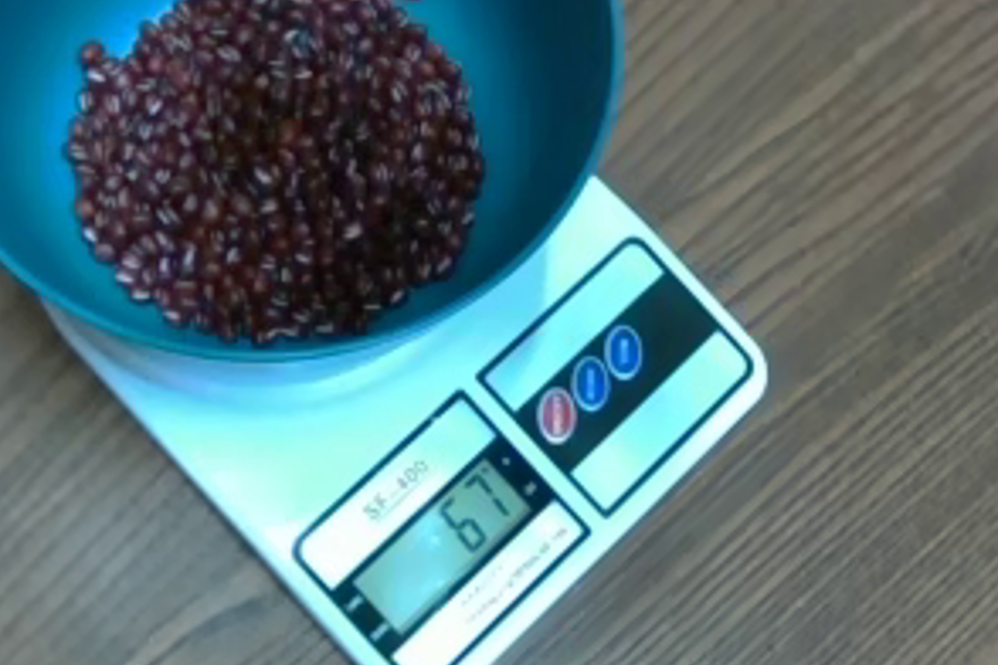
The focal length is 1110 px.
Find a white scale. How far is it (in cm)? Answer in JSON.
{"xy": [429, 469], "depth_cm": 31.2}
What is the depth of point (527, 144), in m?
0.302
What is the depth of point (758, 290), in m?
0.354
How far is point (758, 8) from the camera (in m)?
0.382
